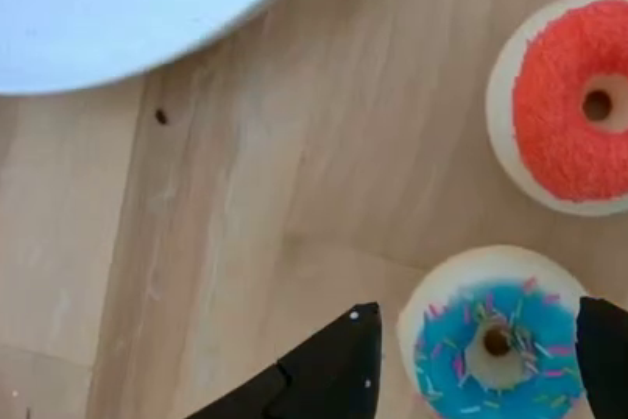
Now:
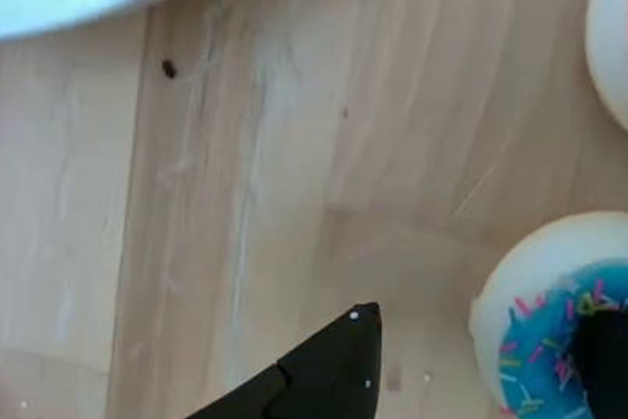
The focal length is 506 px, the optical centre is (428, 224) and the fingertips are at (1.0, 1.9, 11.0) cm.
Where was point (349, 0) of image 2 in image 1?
[310, 69]
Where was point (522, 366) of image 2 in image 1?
[429, 361]
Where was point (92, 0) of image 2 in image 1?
[115, 67]
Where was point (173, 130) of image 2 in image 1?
[162, 165]
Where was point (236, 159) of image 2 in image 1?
[213, 191]
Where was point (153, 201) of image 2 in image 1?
[142, 222]
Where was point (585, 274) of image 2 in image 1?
[478, 292]
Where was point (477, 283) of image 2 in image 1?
[404, 297]
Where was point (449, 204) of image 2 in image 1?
[384, 235]
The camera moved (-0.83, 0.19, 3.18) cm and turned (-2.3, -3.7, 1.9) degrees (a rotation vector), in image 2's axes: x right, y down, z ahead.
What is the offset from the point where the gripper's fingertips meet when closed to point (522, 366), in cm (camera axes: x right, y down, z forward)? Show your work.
Same point in image 1: (429, 361)
Lens distortion: small
Corrected for the turn = (429, 361) rotated by (2.3, 3.7, -1.9) degrees = (466, 339)
Parallax in x = 466 - 522 = -56 px
Pixels from centre = 466 - 428 = 38 px
Depth = (focal length * move right - pixels from centre * move ahead) / parallax = (506 * (-0.83) - 38 * 3.18) / (-56) = (-419.98 - 120.84) / (-56) = -540.82 / (-56) = 9.7 cm
Right of the camera = (x - centre x) * depth / focal length = (522 - 428) * 9.7 / 506 = 1.8 cm
Down from the camera = (y - centre y) * depth / focal length = (366 - 224) * 9.7 / 506 = 2.7 cm
From the fingertips = (right, down, depth) - fingertips = (1.8, 2.7, 9.7) - (1.0, 1.9, 11.0) = (0.8, 0.8, -1.3) cm
Between the fingers? yes
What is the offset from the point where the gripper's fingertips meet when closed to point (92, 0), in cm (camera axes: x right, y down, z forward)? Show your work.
Same point in image 1: (115, 67)
Lens distortion: small
Corrected for the turn = (115, 67) rotated by (2.3, 3.7, -1.9) degrees = (150, 60)
Parallax in y = 60 - 0 = 60 px
Pixels from centre = 60 - 224 = -164 px
Depth = (focal length * move down - pixels from centre * move ahead) / parallax = (506 * 0.19 - (-164) * 3.18) / 60 = (96.14 - (-521.52)) / 60 = 617.66 / 60 = 10.3 cm
Right of the camera = (x - centre x) * depth / focal length = (92 - 428) * 10.3 / 506 = -6.8 cm
Down from the camera = (y - centre y) * depth / focal length = (0 - 224) * 10.3 / 506 = -4.6 cm
From the fingertips = (right, down, depth) - fingertips = (-6.8, -4.6, 10.3) - (1.0, 1.9, 11.0) = (-7.8, -6.5, -0.7) cm
Between the fingers? no
